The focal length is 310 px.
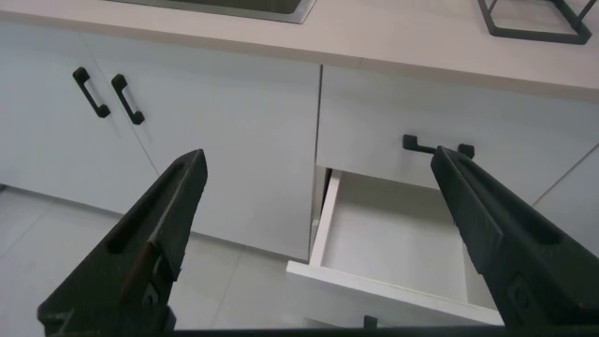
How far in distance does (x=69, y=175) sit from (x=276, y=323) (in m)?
0.731

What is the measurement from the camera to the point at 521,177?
465 mm

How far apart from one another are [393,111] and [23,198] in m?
1.281

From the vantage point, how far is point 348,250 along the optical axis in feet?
2.103

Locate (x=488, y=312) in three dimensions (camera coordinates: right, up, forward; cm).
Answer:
(25.2, -18.5, 40.0)

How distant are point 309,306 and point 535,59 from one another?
19.42 inches

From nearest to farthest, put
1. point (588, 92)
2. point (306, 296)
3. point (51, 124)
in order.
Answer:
point (588, 92) → point (306, 296) → point (51, 124)

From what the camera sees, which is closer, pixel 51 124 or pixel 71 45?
pixel 71 45

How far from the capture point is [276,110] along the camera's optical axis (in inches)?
19.67

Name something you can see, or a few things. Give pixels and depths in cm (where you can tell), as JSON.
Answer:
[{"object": "cabinet doors", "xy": [107, 94]}, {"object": "drawer", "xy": [393, 233], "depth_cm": 66.7}]

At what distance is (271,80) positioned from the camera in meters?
0.461

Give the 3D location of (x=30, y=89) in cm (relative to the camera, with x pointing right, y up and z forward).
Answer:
(-57.4, 17.9, 66.0)

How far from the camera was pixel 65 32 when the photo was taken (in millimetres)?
509

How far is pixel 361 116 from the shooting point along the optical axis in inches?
18.19

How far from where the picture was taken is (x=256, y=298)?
34.45 inches

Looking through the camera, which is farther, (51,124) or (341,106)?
(51,124)

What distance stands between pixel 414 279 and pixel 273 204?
33.0cm

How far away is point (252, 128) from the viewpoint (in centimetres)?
54.4
